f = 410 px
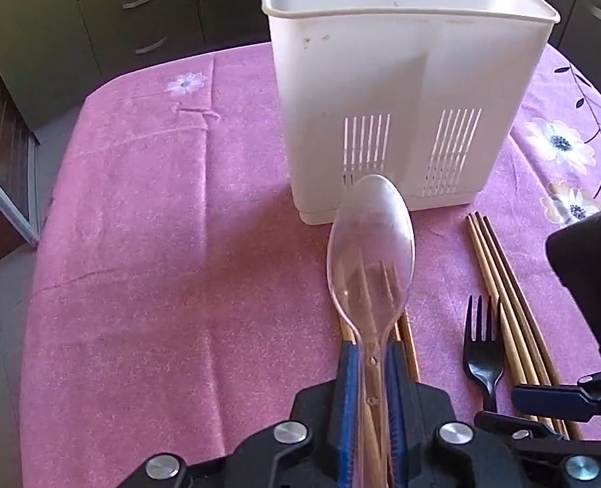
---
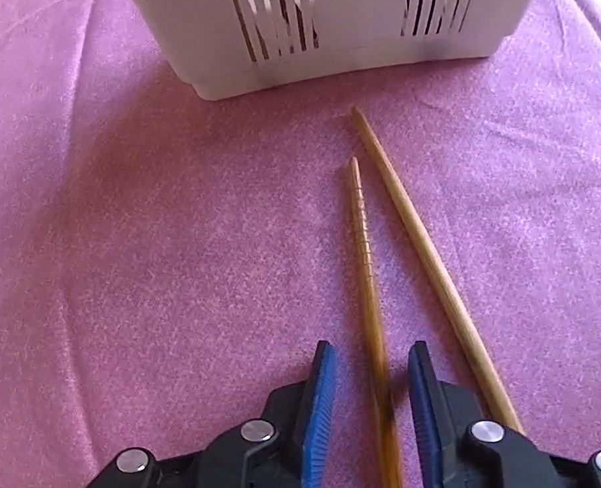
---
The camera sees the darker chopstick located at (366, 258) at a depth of 133 mm.
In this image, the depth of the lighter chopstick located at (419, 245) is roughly 130 mm.
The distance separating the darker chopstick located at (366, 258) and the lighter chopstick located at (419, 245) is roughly 18 mm.
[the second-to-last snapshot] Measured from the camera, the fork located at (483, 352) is 218 mm away.
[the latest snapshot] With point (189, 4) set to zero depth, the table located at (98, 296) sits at 43 mm.
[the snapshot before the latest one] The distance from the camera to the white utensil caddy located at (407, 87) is 183 mm.
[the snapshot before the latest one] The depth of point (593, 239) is 73 mm.
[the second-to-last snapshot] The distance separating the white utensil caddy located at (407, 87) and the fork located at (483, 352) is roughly 156 mm.
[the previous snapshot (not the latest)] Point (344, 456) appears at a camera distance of 74 mm.
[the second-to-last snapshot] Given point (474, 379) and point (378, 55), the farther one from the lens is point (474, 379).
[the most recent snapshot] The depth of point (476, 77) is 147 mm.
